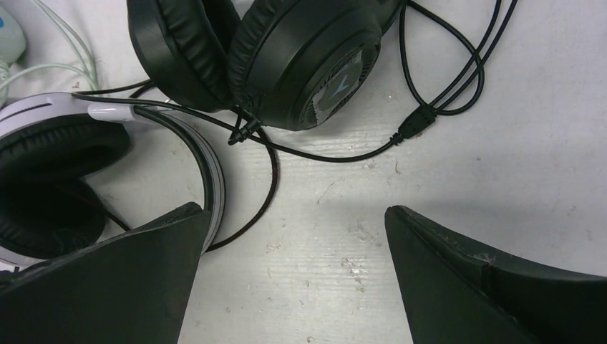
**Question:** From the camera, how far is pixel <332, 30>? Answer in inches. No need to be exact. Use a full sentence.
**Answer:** Along the camera's viewing axis, pixel <332, 30> is 6 inches out.

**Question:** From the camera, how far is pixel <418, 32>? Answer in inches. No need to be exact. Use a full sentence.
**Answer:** Along the camera's viewing axis, pixel <418, 32> is 9 inches out.

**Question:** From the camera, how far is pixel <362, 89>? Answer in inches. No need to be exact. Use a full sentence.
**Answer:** Along the camera's viewing axis, pixel <362, 89> is 9 inches out.

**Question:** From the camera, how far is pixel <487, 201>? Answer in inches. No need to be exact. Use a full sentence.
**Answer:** Along the camera's viewing axis, pixel <487, 201> is 8 inches out.

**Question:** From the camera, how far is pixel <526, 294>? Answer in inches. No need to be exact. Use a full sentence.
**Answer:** Along the camera's viewing axis, pixel <526, 294> is 2 inches out.

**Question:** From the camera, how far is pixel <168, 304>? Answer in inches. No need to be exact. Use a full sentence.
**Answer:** Along the camera's viewing axis, pixel <168, 304> is 4 inches out.

